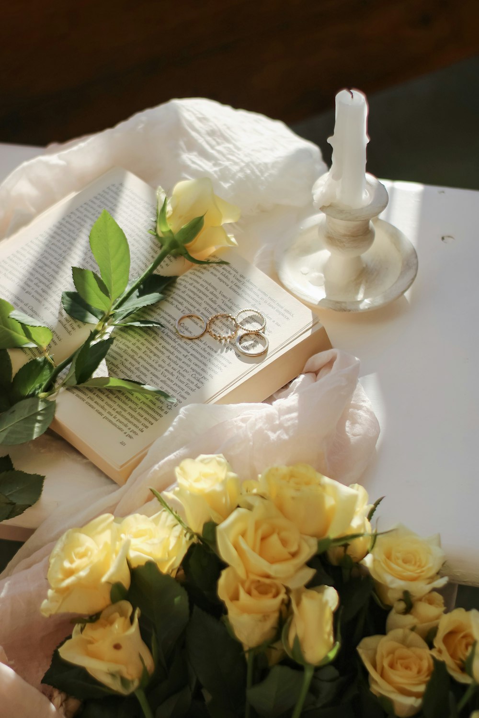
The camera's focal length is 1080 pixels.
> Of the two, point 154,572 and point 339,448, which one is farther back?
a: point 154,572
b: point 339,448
b
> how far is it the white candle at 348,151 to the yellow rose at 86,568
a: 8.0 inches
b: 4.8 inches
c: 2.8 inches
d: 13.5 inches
d
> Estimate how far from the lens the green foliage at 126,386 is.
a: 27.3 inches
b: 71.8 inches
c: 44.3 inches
a
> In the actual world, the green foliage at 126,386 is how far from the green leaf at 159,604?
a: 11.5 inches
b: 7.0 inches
b
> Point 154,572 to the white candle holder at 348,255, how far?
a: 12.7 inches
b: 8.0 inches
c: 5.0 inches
a
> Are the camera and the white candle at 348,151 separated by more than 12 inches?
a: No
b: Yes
b
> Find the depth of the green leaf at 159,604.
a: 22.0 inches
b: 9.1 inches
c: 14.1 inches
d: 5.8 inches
a
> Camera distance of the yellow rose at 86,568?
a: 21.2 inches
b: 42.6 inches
a
